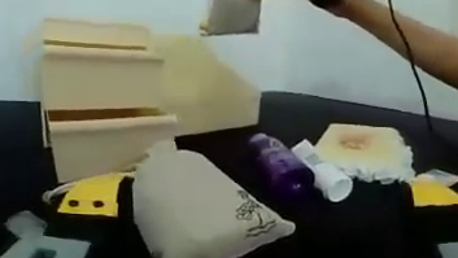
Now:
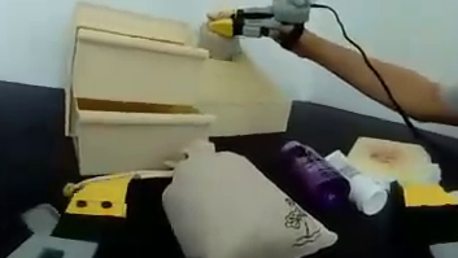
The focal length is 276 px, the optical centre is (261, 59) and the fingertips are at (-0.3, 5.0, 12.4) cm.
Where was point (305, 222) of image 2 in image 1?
[258, 213]
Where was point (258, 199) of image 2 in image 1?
[214, 192]
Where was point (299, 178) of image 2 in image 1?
[263, 170]
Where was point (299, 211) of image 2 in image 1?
[252, 203]
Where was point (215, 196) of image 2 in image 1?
[172, 192]
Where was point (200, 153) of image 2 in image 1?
[160, 153]
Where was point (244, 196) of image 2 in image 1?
[199, 191]
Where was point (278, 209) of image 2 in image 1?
[231, 202]
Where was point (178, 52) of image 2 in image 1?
[140, 57]
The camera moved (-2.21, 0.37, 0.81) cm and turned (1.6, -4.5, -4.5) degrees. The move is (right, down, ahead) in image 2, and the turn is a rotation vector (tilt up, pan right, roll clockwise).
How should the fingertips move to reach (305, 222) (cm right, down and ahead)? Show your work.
In image 1: (258, 213)
Lens distortion: too large to triangulate
Depth by eye: about 13.3 cm
Right of the camera: about 2.5 cm
Down from the camera: about 9.1 cm
From the fingertips = (right, down, depth) - fingertips = (2.5, 9.1, 13.3) - (-0.3, 5.0, 12.4) = (2.8, 4.1, 0.9) cm
Between the fingers? no
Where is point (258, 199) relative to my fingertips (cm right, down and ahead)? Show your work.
In image 1: (214, 192)
Lens distortion: too large to triangulate
Depth by eye: about 13.8 cm
Right of the camera: about -0.1 cm
Down from the camera: about 7.7 cm
From the fingertips = (right, down, depth) - fingertips = (-0.1, 7.7, 13.8) - (-0.3, 5.0, 12.4) = (0.2, 2.7, 1.4) cm
Between the fingers? no
